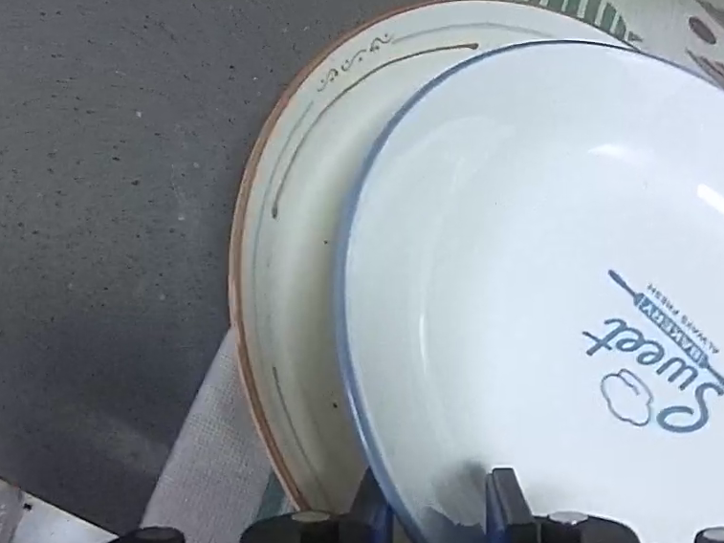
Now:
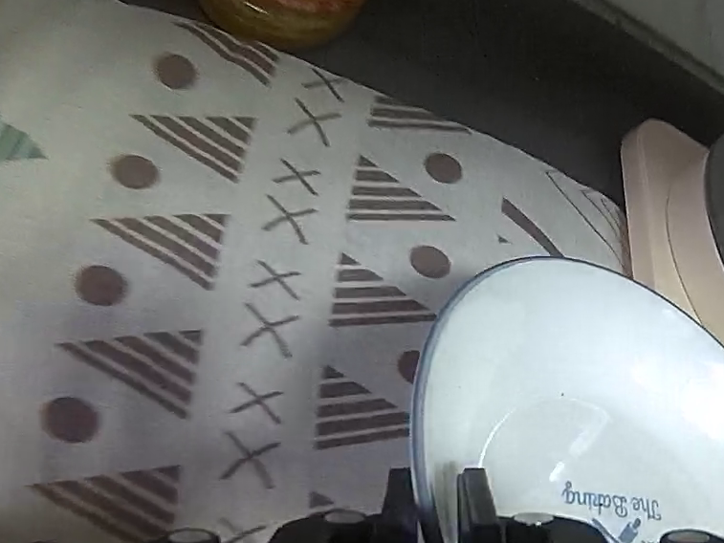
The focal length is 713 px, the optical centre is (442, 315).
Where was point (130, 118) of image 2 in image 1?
out of view
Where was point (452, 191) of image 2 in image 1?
out of view
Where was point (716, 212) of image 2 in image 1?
out of view
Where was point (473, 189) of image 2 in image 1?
out of view
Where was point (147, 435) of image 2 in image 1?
out of view
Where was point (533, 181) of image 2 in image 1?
out of view
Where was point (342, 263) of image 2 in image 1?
out of view
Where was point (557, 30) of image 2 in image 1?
out of view
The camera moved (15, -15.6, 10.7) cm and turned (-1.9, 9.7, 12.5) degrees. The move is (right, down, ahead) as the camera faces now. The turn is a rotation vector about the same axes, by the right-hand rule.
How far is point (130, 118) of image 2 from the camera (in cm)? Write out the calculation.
Same point in image 1: out of view, so can't triangulate
Depth by eye: about 23.6 cm
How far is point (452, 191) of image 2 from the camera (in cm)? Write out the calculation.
Same point in image 1: out of view, so can't triangulate
Depth by eye: about 30.3 cm
